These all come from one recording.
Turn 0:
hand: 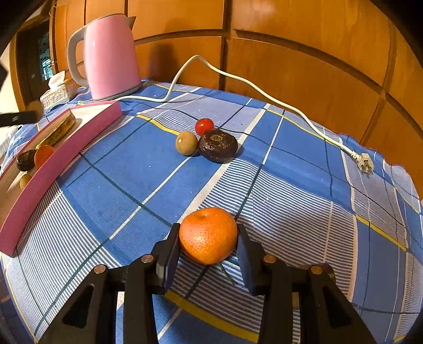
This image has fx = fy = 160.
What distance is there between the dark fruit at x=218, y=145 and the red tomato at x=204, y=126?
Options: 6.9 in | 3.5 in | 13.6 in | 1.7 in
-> 1.7 in
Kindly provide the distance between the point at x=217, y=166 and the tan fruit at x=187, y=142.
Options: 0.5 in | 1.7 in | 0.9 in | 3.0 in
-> 1.7 in
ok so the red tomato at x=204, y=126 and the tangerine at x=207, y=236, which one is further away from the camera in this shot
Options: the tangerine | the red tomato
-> the red tomato
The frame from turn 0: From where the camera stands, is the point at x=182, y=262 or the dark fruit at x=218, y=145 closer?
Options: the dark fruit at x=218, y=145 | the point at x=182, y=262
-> the point at x=182, y=262
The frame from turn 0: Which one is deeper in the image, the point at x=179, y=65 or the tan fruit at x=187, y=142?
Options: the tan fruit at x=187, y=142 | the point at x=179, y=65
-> the point at x=179, y=65
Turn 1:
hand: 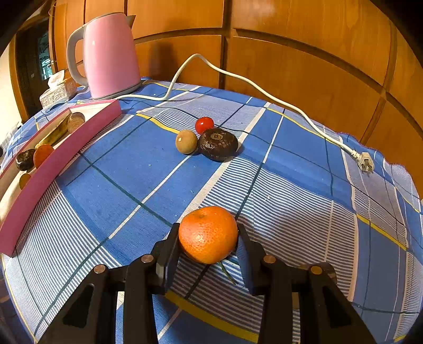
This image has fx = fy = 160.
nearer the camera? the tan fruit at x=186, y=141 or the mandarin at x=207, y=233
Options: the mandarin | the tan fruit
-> the mandarin
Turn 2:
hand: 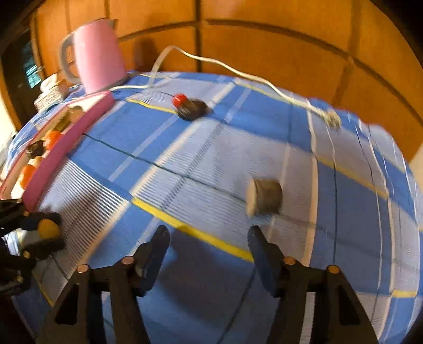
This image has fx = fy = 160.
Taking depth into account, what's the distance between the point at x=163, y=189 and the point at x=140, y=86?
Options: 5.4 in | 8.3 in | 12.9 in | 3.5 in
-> 12.9 in
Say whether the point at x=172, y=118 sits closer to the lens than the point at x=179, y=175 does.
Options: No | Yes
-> No
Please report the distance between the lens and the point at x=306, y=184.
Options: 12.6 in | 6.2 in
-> 6.2 in
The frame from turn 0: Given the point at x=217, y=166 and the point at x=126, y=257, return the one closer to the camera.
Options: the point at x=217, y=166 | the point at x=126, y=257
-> the point at x=126, y=257
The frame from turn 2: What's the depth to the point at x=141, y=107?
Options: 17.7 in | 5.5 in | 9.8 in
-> 9.8 in
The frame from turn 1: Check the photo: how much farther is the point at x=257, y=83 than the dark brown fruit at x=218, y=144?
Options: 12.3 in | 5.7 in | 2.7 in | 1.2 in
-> 5.7 in
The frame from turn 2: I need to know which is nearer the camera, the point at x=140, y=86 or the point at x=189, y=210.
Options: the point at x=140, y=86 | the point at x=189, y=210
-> the point at x=189, y=210
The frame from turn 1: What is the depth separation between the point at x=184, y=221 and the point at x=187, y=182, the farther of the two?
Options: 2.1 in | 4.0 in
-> 2.1 in
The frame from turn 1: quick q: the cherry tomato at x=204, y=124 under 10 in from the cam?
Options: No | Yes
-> Yes
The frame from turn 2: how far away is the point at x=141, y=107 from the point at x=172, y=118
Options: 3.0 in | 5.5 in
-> 3.0 in
